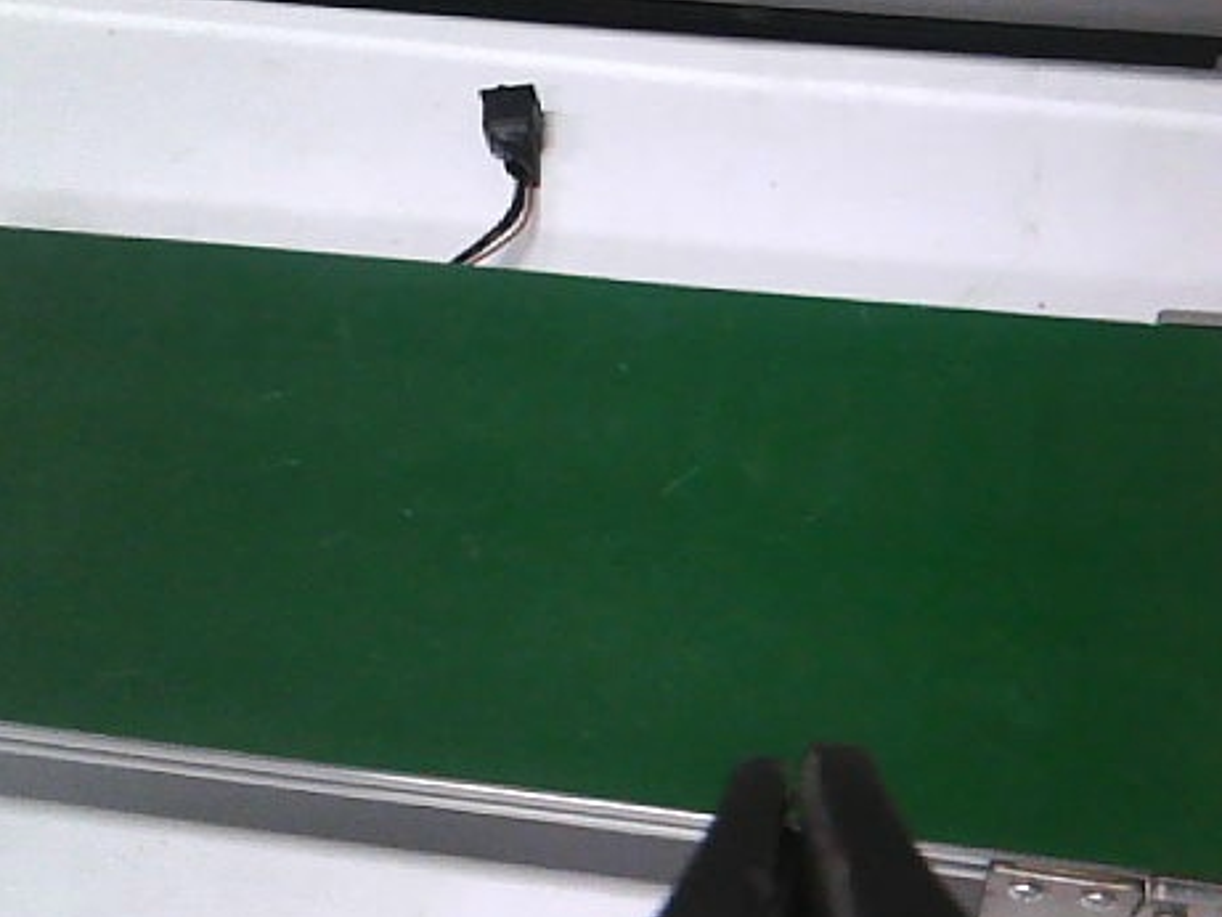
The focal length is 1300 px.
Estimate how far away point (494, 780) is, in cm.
30.1
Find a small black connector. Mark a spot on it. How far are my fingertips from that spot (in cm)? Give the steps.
Where the fingertips would meet: at (825, 858), depth ~ 11.7 cm
Small black connector: at (510, 107), depth ~ 48.1 cm
Ahead = object depth - fingertip depth = 48.1 - 11.7 = 36.4 cm
Right of the fingertips ~ -10.7 cm
Down from the fingertips ~ -17.6 cm
Straight-line distance = sqrt(ahead**2 + right**2 + down**2) = sqrt(36.4**2 + (-10.7)**2 + (-17.6)**2) = 41.8 cm
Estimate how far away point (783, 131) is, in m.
0.49
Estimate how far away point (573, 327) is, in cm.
36.1
